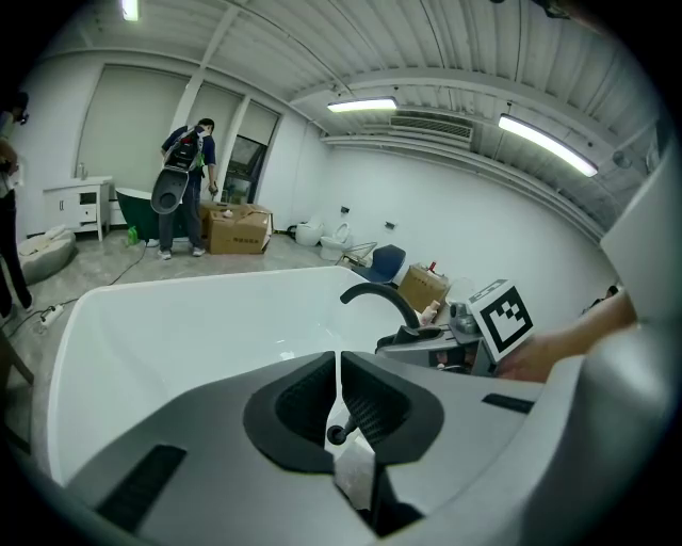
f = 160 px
Q: Calculate the distance from the surface at (336, 186) to the surface at (260, 224). Reply in plain English.
A: Close to 2.29 m.
Q: Calculate the distance from the surface at (330, 334) to the surface at (220, 328). Reply in plain English.
A: Close to 0.75 m.
Q: Calculate the distance from the surface at (480, 206) to the surface at (311, 219). Reply in plain English.
A: Close to 3.40 m.
Q: Is the gap between the camera and the surface at (336, 186) smaller than 2 m? Reply YES or NO.
A: NO.
Q: What's the range from the camera to the surface at (311, 219)? Reply in plain English.
A: Depth: 3.71 m.
Q: If I'm looking through this camera, how far away is the surface at (309, 181)? Reply in plain English.
A: About 3.55 m from the camera.
